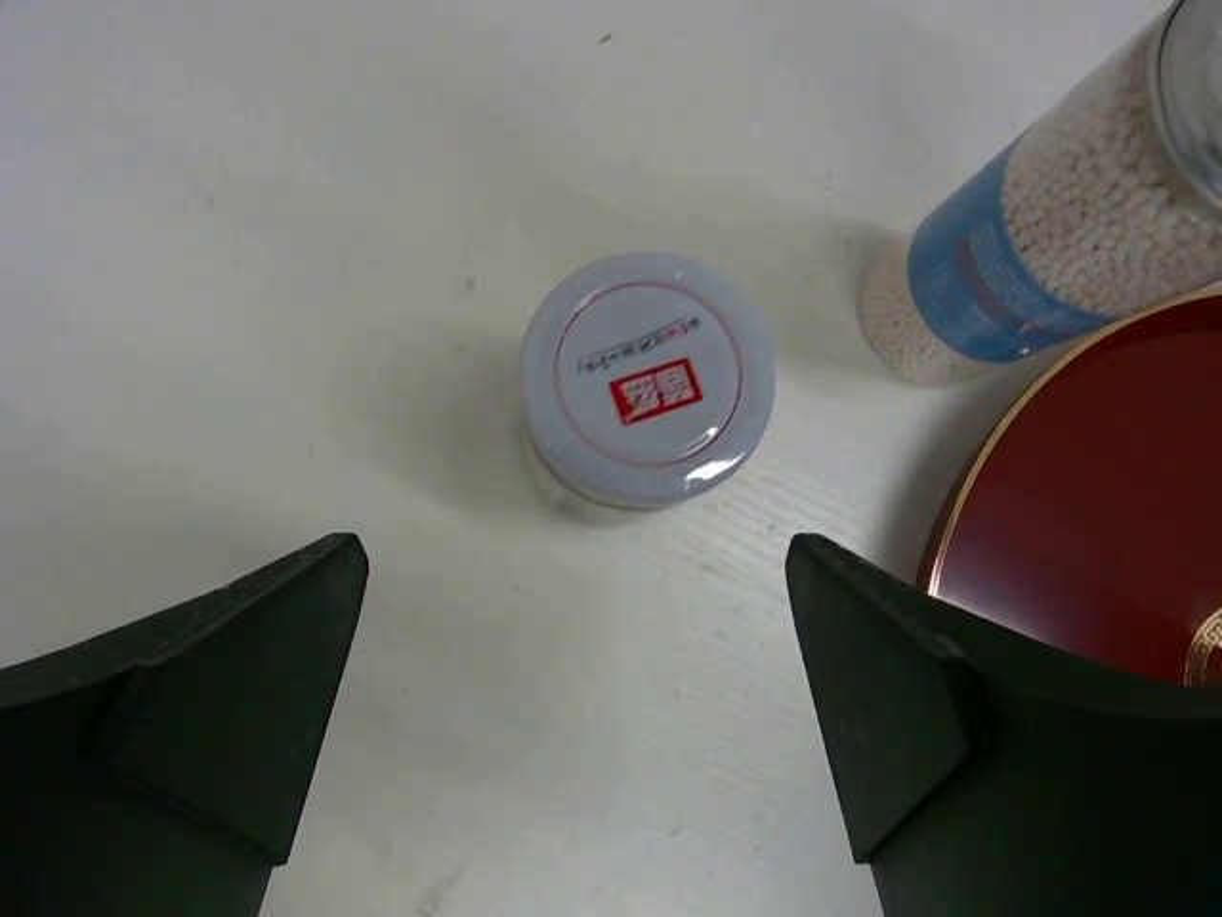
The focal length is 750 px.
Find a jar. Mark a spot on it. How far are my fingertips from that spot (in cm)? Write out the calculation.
Where the fingertips would meet: pixel (573, 552), depth: about 14.9 cm
Jar: pixel (1089, 224), depth: about 17.2 cm
Ahead = object depth - fingertip depth = 17.2 - 14.9 = 2.3 cm
Right of the fingertips: about 12.0 cm
Down from the fingertips: about -7.4 cm
Straight-line distance = sqrt(ahead^2 + right^2 + down^2) = sqrt(2.3^2 + 12.0^2 + (-7.4)^2) = 14.3 cm
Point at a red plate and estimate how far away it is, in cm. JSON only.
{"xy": [1079, 530], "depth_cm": 27.7}
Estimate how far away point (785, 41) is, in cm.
29.5
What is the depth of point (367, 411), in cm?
26.3
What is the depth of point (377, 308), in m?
0.27
